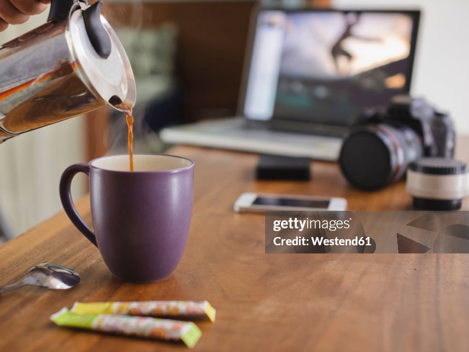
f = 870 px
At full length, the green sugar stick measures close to 11.6 cm.
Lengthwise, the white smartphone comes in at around 12.0 cm.
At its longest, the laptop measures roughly 41.1 cm.
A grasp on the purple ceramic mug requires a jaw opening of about 11.1 cm.
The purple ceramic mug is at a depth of 71.7 cm.
